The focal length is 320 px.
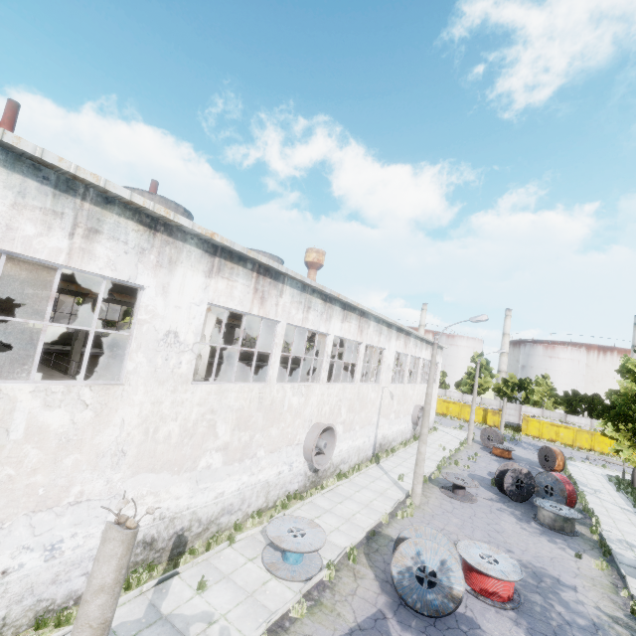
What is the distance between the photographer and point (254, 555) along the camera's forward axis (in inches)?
420

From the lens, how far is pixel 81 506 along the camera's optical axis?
303 inches

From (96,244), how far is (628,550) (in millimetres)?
25567

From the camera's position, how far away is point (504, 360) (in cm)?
7981

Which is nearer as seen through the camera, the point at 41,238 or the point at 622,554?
the point at 41,238

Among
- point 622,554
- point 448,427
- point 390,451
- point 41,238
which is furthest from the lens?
point 448,427

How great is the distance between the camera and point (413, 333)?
27.8 meters

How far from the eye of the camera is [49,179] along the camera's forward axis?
21.9ft

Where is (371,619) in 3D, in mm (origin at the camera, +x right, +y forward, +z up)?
(1477, 8836, -8380)

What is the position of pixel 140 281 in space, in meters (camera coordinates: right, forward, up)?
(-4.68, 8.39, 0.96)

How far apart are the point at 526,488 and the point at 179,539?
65.2 ft

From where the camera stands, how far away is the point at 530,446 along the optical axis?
37.6 meters

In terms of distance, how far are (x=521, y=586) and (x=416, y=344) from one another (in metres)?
19.8

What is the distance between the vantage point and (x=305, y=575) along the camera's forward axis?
1002cm

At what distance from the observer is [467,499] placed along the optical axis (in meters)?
18.4

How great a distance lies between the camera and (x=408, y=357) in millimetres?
28156

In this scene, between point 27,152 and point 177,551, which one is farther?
point 177,551

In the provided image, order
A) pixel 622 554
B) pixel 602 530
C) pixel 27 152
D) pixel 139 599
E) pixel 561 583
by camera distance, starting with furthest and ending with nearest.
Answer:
pixel 602 530 > pixel 622 554 > pixel 561 583 > pixel 139 599 > pixel 27 152

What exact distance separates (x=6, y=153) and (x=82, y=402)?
538 centimetres

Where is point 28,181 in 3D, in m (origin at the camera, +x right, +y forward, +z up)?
(-5.83, 6.40, 2.75)

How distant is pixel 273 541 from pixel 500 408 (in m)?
51.5

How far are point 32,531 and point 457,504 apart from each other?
18.4 metres

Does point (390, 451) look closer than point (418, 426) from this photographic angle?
Yes
